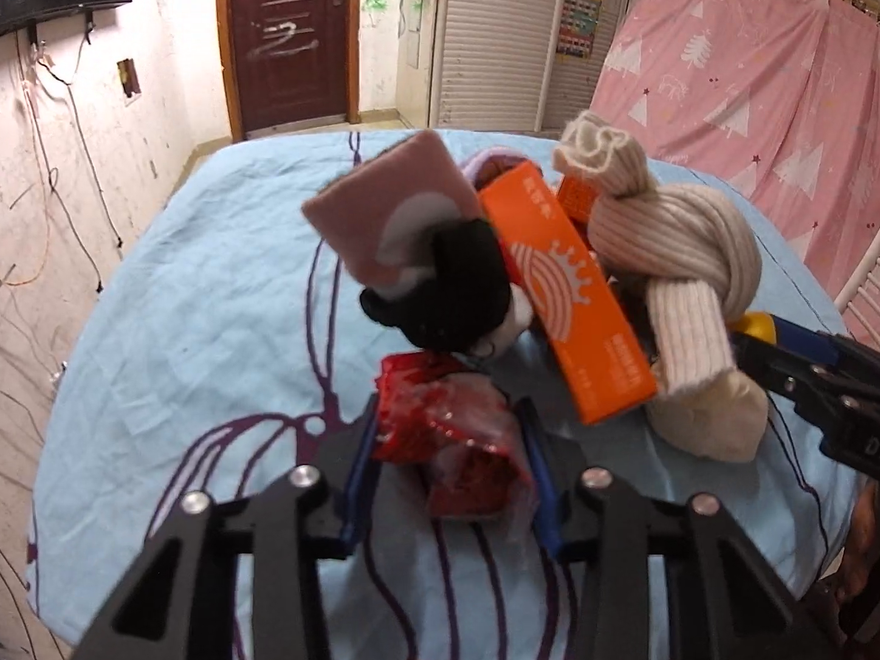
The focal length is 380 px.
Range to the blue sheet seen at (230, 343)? 13.9cm
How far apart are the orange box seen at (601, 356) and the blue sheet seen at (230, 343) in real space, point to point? 14.1cm
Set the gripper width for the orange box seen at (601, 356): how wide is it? 2.3cm
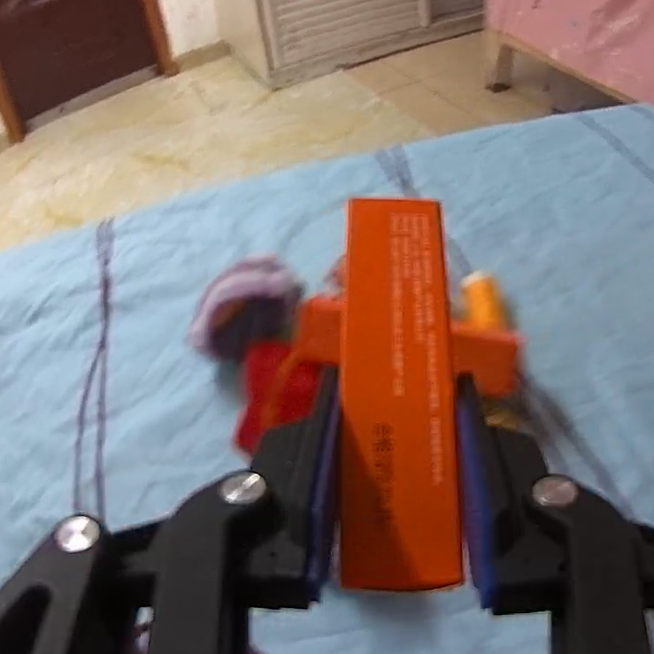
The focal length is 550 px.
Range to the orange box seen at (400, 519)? 9.4cm
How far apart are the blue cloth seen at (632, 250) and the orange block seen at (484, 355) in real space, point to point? 14.6cm
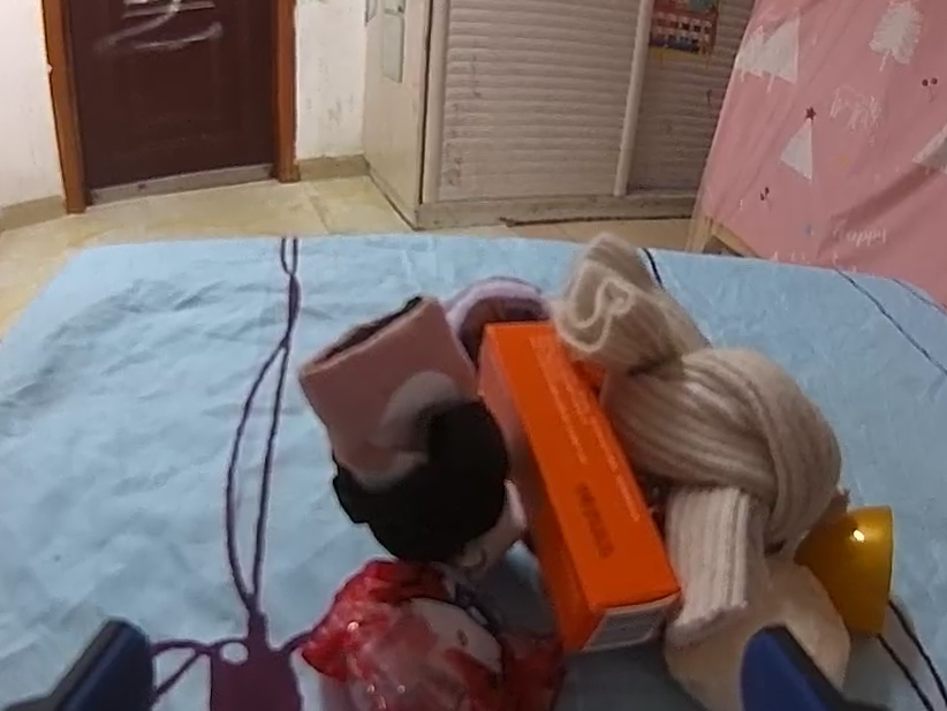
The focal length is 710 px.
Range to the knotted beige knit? 17.1cm
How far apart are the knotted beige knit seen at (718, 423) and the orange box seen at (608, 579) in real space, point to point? 5.3cm
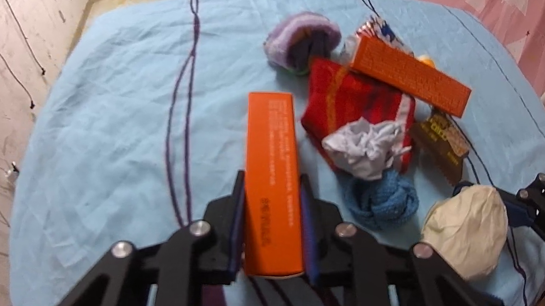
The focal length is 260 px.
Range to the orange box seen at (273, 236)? 9.5cm
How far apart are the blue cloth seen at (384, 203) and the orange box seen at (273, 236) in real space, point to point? 5.5cm
